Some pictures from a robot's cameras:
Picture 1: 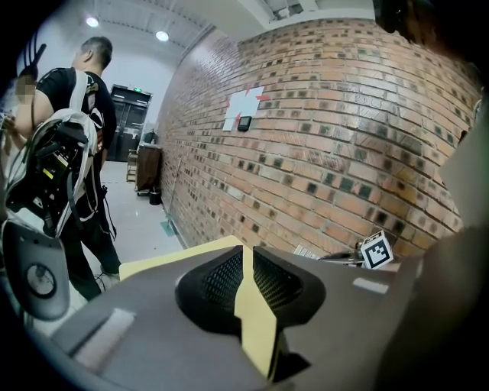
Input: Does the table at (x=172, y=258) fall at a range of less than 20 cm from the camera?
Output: No.
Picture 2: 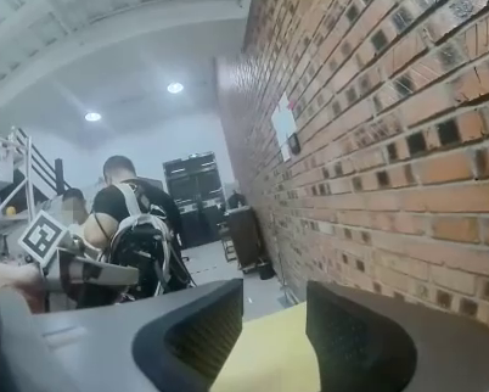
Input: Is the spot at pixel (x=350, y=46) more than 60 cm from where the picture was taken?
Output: No.
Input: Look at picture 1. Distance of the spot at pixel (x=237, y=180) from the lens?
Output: Maybe 69.0 cm.
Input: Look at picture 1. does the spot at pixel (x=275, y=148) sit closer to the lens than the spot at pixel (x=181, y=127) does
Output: Yes.
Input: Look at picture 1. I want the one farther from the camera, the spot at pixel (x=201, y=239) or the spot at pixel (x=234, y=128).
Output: The spot at pixel (x=201, y=239) is farther.
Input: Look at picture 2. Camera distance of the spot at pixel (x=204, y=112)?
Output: The spot at pixel (x=204, y=112) sits about 533.6 cm away.
